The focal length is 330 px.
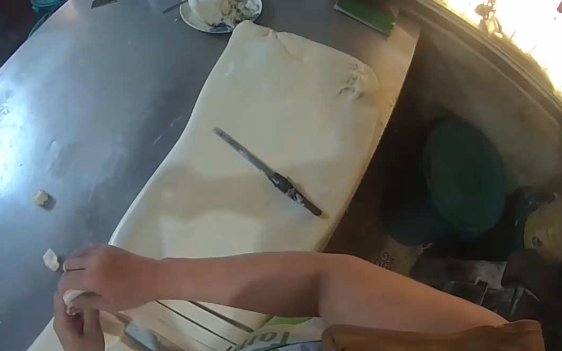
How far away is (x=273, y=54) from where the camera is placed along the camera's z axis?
814mm

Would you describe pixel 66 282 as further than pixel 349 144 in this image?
No

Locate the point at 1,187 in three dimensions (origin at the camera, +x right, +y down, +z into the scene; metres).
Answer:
(-0.730, 0.035, 0.632)

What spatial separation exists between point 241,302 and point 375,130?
0.584 metres

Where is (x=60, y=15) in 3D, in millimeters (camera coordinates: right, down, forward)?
(-755, -589, 869)

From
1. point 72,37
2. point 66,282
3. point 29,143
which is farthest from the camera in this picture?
point 72,37

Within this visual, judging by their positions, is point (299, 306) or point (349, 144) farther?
point (349, 144)

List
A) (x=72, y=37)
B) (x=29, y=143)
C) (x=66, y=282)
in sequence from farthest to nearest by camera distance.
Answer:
(x=72, y=37)
(x=29, y=143)
(x=66, y=282)

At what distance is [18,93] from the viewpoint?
75.0 cm

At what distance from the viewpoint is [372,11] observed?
0.944 meters

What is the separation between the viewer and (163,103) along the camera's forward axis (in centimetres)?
76.7

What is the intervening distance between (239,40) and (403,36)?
0.541 meters

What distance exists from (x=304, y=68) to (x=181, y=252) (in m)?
0.536

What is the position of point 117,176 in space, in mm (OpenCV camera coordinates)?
(-377, 4, 691)

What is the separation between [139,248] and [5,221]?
0.403 m

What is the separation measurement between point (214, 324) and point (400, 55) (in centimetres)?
90.3

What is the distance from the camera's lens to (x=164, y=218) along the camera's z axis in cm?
63.3

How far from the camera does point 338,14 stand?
0.950 m

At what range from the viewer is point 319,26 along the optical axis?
0.940 m

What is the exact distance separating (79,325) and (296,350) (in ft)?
0.938

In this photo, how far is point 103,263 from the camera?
34.7 cm

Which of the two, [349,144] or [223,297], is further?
[349,144]

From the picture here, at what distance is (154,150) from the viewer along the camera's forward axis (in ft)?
2.350
